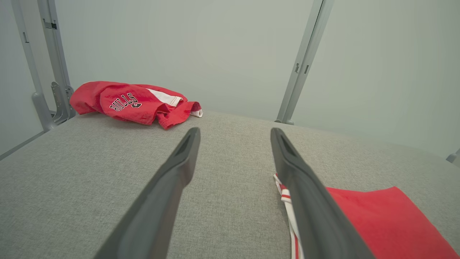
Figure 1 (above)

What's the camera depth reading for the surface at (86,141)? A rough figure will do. ~294 millimeters
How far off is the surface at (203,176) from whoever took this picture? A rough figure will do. ~269 millimeters
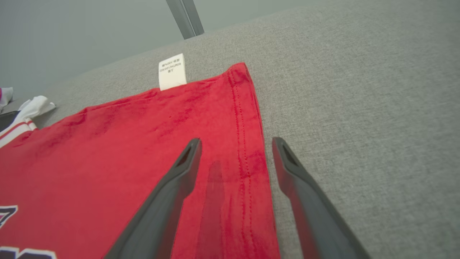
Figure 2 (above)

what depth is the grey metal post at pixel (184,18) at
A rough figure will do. ~492 millimeters
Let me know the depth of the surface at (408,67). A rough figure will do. ~140 millimeters
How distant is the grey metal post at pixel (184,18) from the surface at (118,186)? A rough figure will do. ~507 millimeters
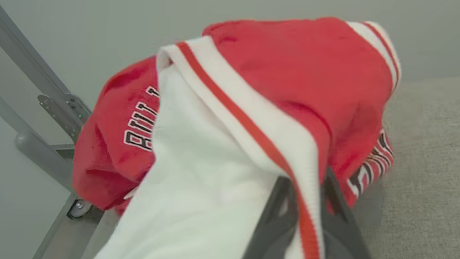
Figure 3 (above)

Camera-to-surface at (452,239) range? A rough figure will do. ~166 millimeters
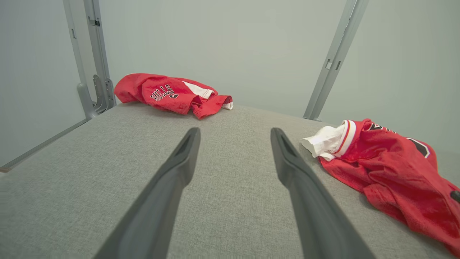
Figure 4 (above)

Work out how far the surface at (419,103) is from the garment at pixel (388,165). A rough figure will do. ~649 millimeters
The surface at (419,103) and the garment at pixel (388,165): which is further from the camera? the surface at (419,103)
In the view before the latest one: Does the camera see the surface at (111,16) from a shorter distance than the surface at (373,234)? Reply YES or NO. NO
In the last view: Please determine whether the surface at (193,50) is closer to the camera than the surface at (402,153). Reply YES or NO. NO
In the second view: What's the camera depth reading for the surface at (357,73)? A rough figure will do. ~147 millimeters
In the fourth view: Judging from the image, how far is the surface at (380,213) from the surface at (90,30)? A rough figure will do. ~1005 millimeters
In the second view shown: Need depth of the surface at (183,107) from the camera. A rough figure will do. ~166 millimeters
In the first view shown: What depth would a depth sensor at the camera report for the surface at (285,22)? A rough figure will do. ~579 millimeters
